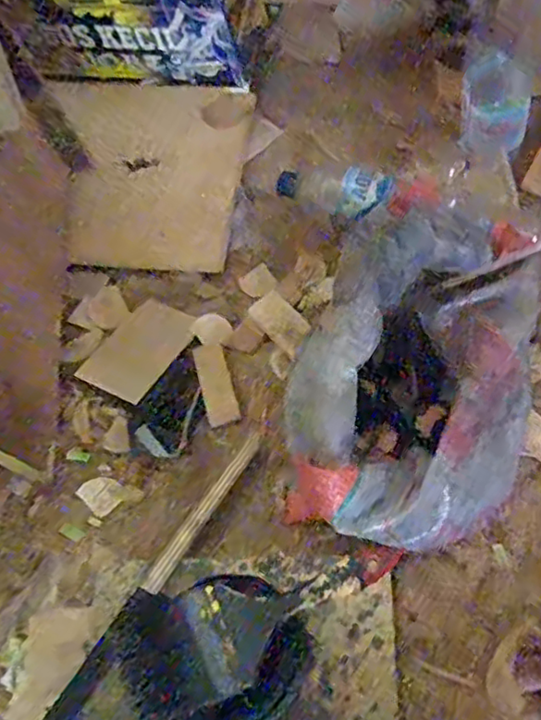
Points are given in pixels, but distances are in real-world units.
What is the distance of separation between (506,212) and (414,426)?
0.324m

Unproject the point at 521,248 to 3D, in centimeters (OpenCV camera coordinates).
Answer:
(31.1, -13.9, 74.8)

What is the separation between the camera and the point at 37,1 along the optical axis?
793 mm

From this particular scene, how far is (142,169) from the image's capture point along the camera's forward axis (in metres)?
0.850

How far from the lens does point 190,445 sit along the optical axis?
70.1 cm

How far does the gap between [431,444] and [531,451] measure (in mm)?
105

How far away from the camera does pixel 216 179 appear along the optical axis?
0.841 metres

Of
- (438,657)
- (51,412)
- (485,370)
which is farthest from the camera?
(51,412)

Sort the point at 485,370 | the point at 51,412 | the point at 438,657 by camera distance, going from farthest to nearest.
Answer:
the point at 51,412
the point at 485,370
the point at 438,657

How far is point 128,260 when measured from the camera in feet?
2.700

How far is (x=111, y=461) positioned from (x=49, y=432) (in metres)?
0.081

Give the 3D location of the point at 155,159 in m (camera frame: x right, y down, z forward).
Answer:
(-0.148, -0.265, 0.855)

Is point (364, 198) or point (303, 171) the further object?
point (303, 171)

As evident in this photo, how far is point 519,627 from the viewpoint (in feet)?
1.908

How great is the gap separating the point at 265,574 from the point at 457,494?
0.681 ft

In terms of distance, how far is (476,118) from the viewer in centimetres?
77.7

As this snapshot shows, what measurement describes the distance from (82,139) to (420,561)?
65.9 cm

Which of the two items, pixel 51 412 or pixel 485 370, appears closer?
pixel 485 370

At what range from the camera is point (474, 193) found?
2.581ft

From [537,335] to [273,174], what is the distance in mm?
393

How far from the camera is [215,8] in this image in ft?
2.458

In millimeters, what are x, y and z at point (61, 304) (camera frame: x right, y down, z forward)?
(-247, -67, 795)
